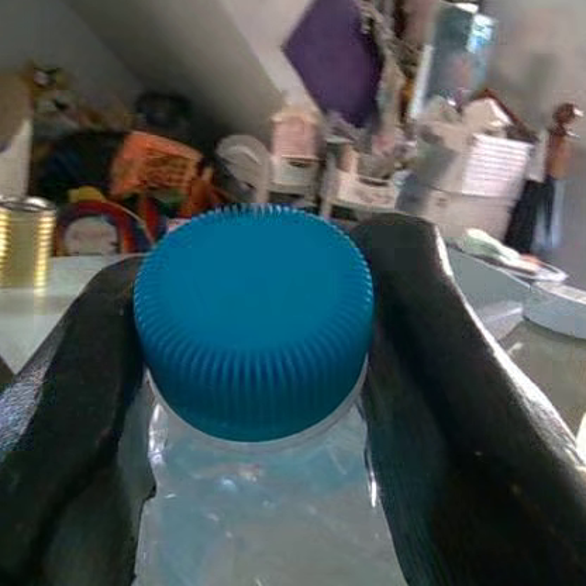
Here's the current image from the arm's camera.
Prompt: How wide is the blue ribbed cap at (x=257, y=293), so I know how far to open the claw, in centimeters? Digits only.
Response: 2.9

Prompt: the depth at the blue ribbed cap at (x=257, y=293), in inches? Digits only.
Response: 2.8

